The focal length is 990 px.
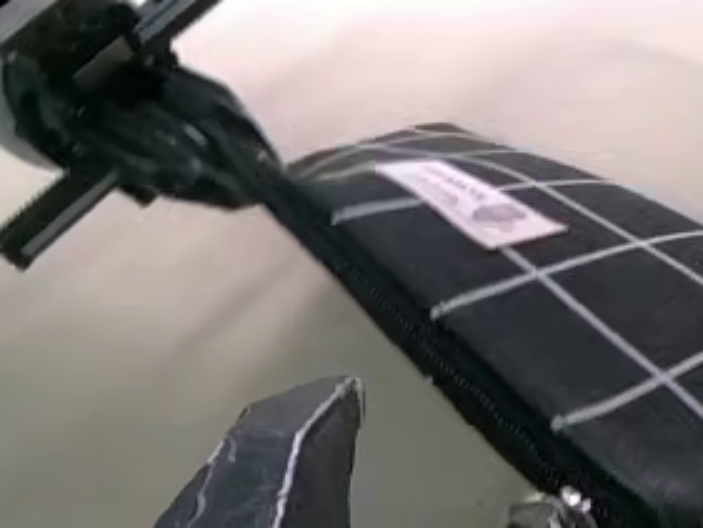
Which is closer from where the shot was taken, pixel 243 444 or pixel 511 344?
pixel 243 444

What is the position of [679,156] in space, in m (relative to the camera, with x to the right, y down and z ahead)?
(0.103, -0.034, 0.301)

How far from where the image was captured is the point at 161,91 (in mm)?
320

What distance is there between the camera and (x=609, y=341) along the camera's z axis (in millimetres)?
189

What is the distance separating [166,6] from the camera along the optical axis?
1.059ft

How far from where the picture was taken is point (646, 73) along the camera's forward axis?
0.34m

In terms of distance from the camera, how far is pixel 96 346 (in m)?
0.36

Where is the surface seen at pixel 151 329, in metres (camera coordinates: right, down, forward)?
(-0.067, 0.023, 0.349)

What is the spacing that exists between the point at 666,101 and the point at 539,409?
0.19 metres

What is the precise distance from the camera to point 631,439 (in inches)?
6.46

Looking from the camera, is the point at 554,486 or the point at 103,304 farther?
the point at 103,304

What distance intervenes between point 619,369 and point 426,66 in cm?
24.0

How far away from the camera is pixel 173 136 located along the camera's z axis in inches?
11.96

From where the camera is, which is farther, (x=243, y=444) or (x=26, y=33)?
(x=26, y=33)

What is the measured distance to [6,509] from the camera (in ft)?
1.06

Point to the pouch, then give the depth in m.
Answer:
(644,319), 0.199 m

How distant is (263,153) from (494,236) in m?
0.09

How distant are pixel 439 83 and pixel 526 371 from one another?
22.6cm
